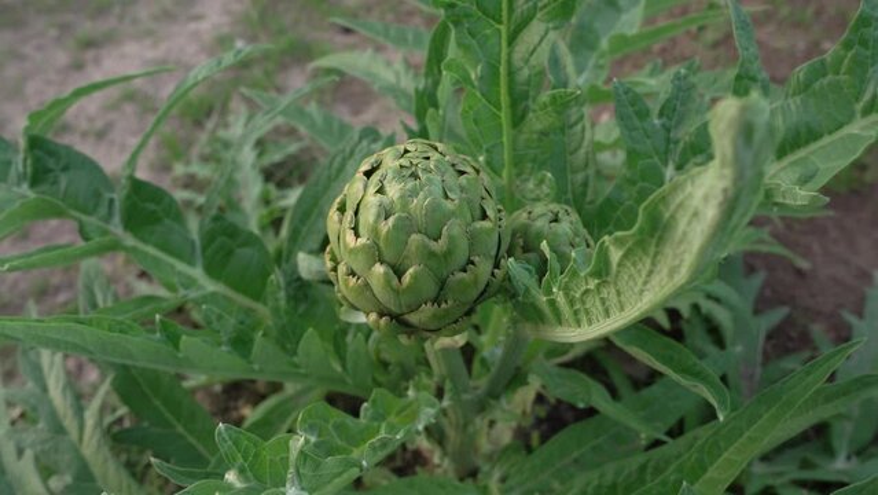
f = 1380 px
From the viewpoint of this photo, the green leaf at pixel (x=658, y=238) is 22.2 in away.
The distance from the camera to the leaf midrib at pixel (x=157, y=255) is 31.9 in.
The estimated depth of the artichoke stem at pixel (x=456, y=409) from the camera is 31.9 in.
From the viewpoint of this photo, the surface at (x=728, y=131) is 19.5 in away.
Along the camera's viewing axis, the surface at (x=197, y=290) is 31.6 in out.
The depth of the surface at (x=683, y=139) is 27.7 in.
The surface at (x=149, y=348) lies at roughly 27.3 in from the camera.
